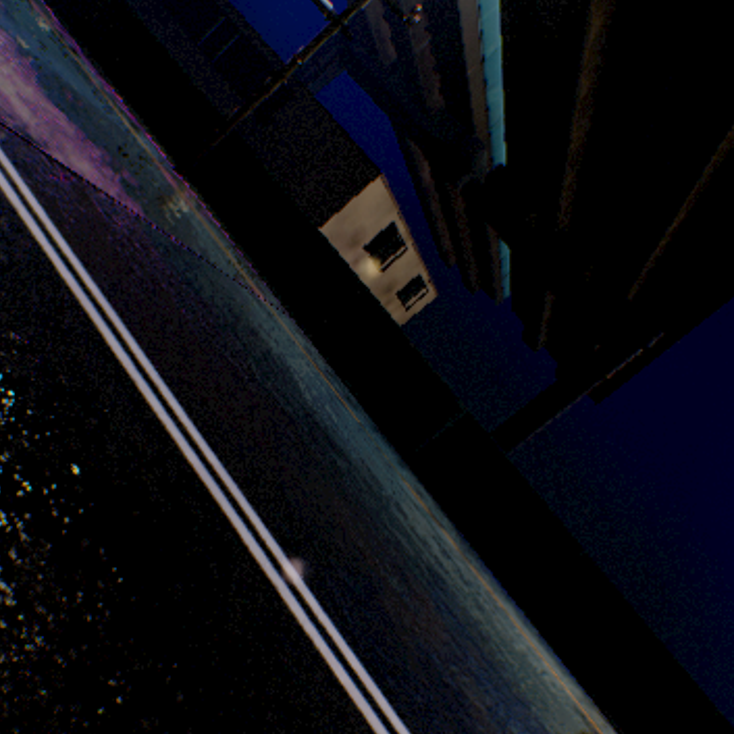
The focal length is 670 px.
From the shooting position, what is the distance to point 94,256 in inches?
186

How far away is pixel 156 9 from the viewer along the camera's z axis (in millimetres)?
26404

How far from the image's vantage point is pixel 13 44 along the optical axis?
7.82 m

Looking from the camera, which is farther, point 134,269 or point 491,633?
point 491,633

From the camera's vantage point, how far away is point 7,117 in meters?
5.38

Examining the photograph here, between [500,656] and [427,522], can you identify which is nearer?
[500,656]

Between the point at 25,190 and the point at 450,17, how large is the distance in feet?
126

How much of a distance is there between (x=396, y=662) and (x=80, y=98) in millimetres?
8535

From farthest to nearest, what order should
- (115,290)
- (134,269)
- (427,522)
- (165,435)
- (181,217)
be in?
(181,217) > (427,522) > (134,269) > (115,290) > (165,435)

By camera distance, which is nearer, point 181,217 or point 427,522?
point 427,522

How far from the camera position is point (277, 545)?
3.80 m

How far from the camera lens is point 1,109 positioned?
5.40 m

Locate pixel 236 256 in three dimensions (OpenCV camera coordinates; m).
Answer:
(-2.25, -1.84, 11.25)

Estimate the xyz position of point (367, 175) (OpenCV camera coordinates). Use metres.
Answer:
(-0.08, -6.58, 23.45)

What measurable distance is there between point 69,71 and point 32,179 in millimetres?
6515

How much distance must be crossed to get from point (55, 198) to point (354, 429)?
200 inches

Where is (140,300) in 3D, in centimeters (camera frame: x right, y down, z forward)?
(-171, -49, 492)

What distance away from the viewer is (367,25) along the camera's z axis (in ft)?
151

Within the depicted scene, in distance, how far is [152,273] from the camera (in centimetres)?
579

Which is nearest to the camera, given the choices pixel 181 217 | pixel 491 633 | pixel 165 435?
pixel 165 435

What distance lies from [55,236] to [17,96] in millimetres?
2757

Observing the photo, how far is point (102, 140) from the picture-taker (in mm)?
8352

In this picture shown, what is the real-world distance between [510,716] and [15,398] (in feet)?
15.5
